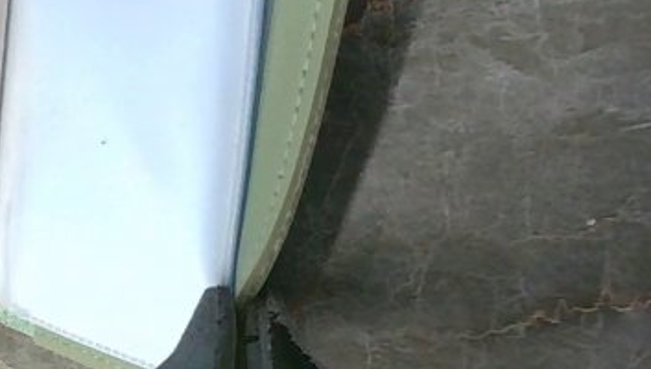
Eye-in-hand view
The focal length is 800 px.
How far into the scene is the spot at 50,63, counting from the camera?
14.8 cm
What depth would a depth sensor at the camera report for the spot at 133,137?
14.6 cm
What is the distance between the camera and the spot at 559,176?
13.2 cm
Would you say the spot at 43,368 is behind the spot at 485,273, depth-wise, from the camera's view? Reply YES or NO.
YES
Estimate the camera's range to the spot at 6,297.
16.9 cm
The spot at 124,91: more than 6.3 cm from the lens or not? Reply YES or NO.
YES
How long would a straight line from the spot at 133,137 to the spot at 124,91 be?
0.9 cm
